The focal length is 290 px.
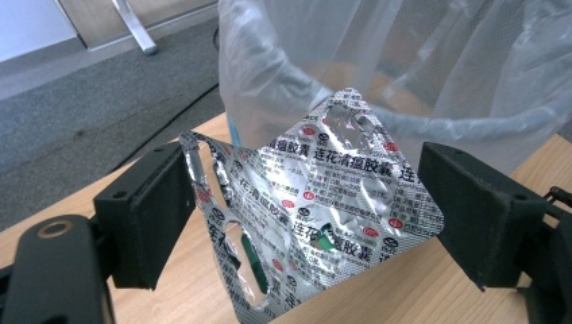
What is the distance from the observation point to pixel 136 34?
146.6cm

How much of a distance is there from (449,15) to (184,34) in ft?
5.028

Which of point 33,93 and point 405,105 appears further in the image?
point 33,93

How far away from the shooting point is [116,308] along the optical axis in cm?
33.2

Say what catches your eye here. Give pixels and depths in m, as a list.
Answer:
- translucent bin liner (405,74): 0.348 m

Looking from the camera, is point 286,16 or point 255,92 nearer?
point 255,92

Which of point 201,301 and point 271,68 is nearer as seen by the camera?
point 271,68

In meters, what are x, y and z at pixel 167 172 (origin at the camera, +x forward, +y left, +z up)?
(0.084, 0.034, -0.003)

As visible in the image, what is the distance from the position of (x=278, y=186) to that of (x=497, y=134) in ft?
0.386

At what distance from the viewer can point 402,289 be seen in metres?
0.353

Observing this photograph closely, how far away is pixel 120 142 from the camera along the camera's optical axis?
3.875ft

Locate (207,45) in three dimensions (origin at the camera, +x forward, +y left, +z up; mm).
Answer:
(1502, 399, 599)

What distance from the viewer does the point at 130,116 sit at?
125.0 cm

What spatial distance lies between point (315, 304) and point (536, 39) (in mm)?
321

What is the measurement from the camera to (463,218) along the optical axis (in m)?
0.083

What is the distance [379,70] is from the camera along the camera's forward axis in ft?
1.190

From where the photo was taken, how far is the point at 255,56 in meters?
0.157

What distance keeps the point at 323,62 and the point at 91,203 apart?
0.361 metres
